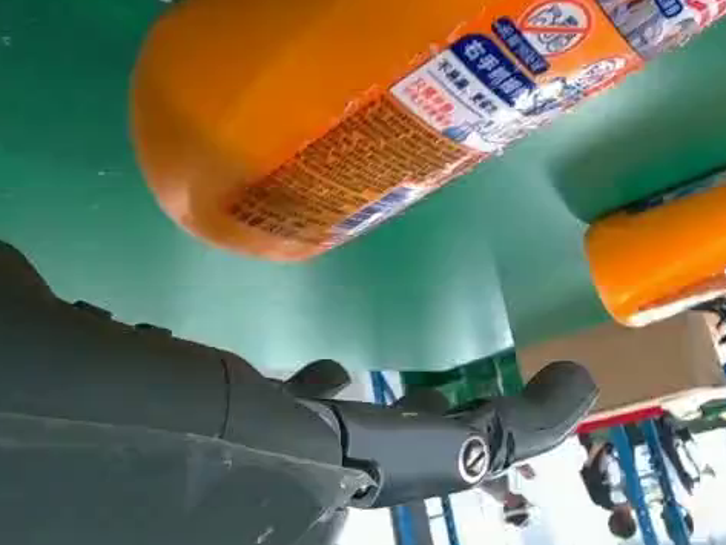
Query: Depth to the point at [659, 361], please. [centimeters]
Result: about 79.7 cm
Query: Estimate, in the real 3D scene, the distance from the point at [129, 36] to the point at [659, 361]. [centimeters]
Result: about 76.1 cm
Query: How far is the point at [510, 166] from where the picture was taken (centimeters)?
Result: about 33.1 cm
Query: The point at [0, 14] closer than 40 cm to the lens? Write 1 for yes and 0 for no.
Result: 1
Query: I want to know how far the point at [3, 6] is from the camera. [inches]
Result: about 7.3 in
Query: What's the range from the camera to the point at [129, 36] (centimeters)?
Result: about 20.1 cm
